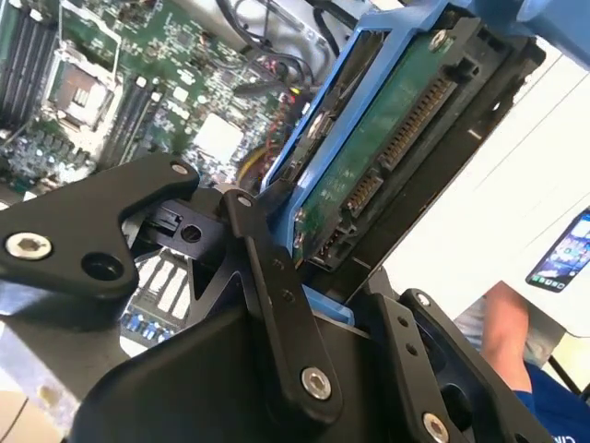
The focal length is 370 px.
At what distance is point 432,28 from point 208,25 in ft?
1.177

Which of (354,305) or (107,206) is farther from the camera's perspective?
(354,305)

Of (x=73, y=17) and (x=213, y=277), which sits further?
(x=73, y=17)

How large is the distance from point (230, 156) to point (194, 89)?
0.288 feet

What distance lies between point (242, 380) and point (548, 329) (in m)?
1.210

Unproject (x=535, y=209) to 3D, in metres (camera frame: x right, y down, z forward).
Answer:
(0.327, -0.014, 0.489)

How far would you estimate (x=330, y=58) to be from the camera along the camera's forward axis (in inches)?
16.11

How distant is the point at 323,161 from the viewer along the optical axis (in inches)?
5.15

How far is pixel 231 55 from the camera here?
1.347 ft

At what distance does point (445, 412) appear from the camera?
76mm

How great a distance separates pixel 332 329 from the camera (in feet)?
0.306

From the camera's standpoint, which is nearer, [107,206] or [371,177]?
[107,206]

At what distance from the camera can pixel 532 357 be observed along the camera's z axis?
1046 millimetres

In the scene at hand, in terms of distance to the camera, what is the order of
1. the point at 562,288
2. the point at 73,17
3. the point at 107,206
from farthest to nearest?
the point at 562,288, the point at 73,17, the point at 107,206

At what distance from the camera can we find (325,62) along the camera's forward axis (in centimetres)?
41.0

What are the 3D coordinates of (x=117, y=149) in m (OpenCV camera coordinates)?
(-0.222, -0.088, 0.459)

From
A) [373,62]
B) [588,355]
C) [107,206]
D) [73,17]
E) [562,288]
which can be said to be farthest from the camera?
[588,355]

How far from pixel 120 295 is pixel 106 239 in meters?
0.014

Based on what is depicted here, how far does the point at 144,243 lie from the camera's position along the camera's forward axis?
4.15 inches

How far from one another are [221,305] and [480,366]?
0.072m

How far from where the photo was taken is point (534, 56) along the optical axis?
0.092 m

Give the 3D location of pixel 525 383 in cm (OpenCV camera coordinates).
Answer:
(53.2, 37.4, 82.6)

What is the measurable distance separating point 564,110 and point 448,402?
0.459 meters
